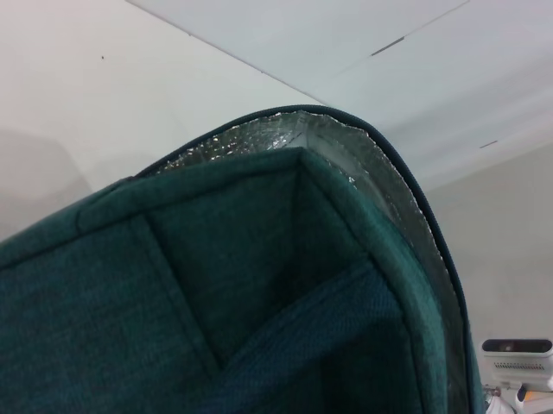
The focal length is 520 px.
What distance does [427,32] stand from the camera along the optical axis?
2.078 ft

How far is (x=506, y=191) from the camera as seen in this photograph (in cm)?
157.7

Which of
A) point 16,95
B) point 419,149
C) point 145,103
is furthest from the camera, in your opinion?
point 419,149

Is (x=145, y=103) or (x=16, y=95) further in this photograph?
(x=145, y=103)

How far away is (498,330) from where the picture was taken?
162.3cm

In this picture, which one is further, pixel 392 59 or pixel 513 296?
pixel 513 296

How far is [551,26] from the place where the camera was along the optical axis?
710 mm

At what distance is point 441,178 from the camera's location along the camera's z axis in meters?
1.541

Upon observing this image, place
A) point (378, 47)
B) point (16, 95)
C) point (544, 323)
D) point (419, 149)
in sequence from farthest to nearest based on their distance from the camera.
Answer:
point (544, 323) > point (419, 149) > point (378, 47) > point (16, 95)

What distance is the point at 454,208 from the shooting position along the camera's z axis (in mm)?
1637

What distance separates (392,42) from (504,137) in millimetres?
756

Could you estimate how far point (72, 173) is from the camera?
1.059ft

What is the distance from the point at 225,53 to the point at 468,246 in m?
1.289

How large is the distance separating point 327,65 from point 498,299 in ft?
4.058

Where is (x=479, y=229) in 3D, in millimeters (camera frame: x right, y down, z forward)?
(637, 62, 1616)

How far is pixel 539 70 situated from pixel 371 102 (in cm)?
30.2

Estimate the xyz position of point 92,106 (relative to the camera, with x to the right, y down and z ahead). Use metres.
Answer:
(-0.121, -0.070, 0.358)

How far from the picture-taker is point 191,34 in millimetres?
509

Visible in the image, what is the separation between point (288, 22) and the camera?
0.534 metres

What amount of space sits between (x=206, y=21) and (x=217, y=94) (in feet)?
0.218

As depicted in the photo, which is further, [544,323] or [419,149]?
[544,323]

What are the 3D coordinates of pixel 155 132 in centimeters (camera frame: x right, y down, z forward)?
(-8.9, -5.9, 40.6)

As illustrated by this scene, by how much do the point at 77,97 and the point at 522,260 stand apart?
152.7cm
